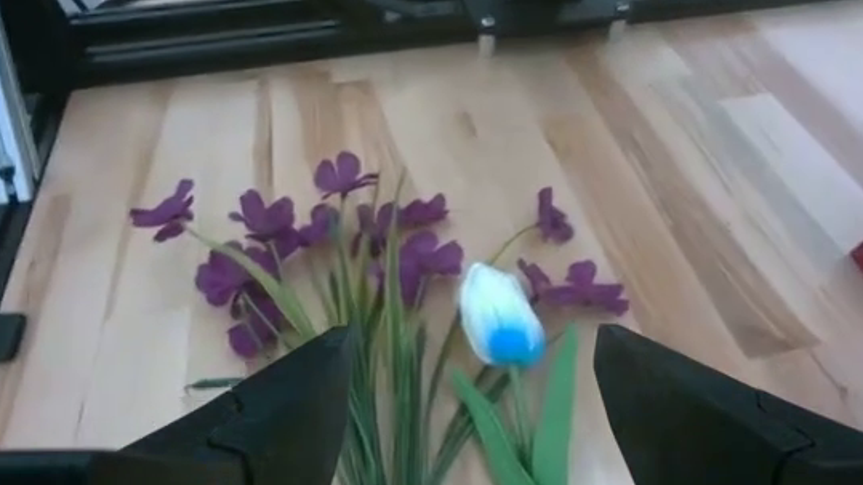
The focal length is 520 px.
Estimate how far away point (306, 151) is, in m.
0.334
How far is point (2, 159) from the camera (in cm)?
30.8
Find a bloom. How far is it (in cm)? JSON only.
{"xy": [340, 180], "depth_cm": 31.5}
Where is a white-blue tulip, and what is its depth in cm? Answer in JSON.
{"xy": [500, 322], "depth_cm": 22.7}
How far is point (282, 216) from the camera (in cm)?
27.6
